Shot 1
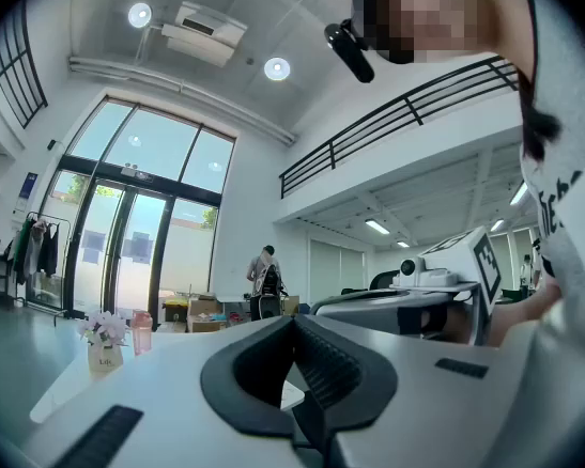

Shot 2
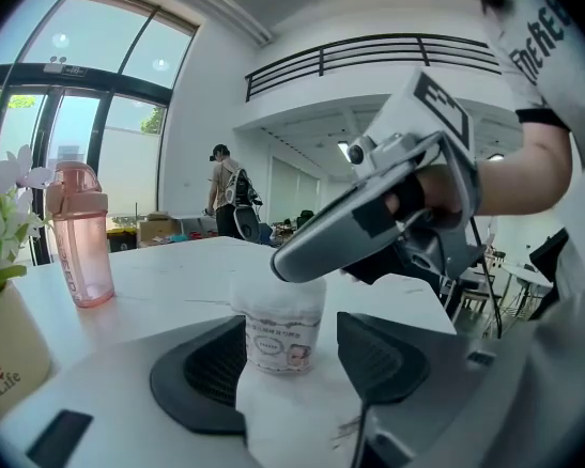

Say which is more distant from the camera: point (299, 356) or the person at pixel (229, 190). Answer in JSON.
{"result": "person at pixel (229, 190)"}

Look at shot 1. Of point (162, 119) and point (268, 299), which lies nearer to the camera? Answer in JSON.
{"result": "point (268, 299)"}

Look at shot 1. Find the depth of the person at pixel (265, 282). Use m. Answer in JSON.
{"result_m": 1.98}

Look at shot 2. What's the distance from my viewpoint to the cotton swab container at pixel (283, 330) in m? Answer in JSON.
{"result_m": 0.10}

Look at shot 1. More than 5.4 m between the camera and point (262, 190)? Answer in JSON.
{"result": false}

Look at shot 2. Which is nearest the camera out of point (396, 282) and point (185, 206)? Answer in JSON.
{"result": "point (396, 282)"}

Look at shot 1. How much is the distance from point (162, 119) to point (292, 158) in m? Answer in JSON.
{"result_m": 3.32}

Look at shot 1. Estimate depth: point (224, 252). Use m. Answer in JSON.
{"result_m": 2.85}

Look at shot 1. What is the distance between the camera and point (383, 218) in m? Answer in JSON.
{"result_m": 3.62}

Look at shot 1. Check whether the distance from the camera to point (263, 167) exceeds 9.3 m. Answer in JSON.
{"result": false}

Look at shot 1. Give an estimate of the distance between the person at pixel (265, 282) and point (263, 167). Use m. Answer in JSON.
{"result_m": 2.95}

